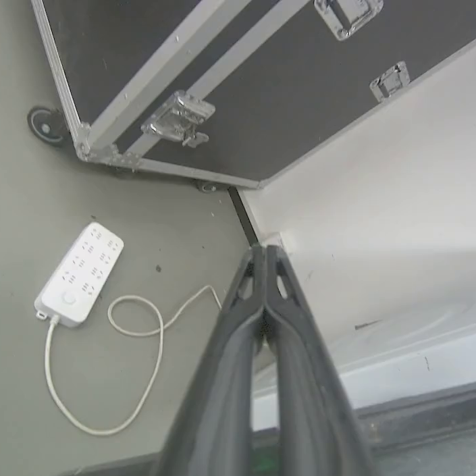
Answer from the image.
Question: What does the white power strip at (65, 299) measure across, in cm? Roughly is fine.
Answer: Best guess: 10 cm.

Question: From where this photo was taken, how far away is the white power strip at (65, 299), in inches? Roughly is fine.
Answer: I'd estimate 25 in.

